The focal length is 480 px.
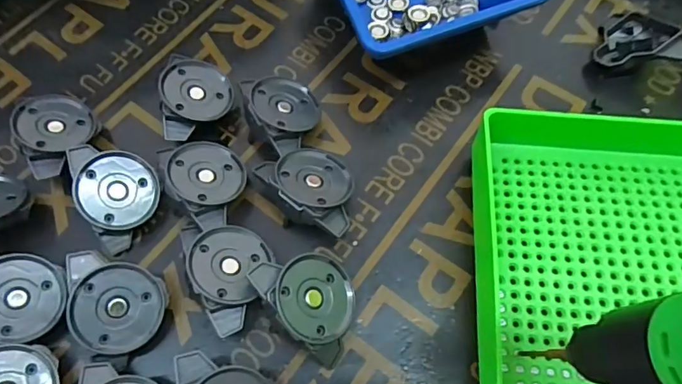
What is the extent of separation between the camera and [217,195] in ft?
0.832

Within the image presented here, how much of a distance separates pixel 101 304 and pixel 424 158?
0.628 ft

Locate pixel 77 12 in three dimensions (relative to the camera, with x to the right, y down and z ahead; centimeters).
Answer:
(-18.8, -12.8, 33.3)

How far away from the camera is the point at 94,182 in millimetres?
248

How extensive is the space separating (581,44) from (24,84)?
369 millimetres

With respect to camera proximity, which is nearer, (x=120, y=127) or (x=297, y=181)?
(x=297, y=181)

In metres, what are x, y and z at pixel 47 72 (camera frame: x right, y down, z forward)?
(-0.196, -0.080, 0.309)

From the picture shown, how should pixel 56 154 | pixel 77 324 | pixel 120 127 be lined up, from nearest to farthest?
pixel 77 324
pixel 56 154
pixel 120 127

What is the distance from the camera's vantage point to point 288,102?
28.2cm

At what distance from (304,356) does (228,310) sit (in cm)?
4.5

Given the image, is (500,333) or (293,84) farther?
(293,84)

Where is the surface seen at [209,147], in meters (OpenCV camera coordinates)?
(-0.075, -0.025, 0.268)

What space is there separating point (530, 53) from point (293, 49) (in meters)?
0.157

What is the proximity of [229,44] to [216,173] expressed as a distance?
0.109 m

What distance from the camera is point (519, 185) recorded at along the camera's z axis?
10.58 inches

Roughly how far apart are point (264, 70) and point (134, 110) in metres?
0.087

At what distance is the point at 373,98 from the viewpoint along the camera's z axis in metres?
0.305

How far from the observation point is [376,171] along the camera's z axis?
0.283 m

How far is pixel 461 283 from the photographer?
0.836ft

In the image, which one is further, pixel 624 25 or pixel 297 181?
pixel 624 25

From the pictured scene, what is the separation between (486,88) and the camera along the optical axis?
310 millimetres

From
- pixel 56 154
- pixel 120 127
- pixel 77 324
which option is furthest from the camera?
pixel 120 127

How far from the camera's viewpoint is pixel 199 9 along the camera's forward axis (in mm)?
335
